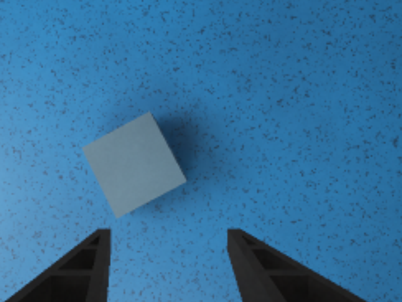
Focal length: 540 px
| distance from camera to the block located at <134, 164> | 24cm |
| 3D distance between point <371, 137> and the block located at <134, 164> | 12cm |
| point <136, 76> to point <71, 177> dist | 6cm |
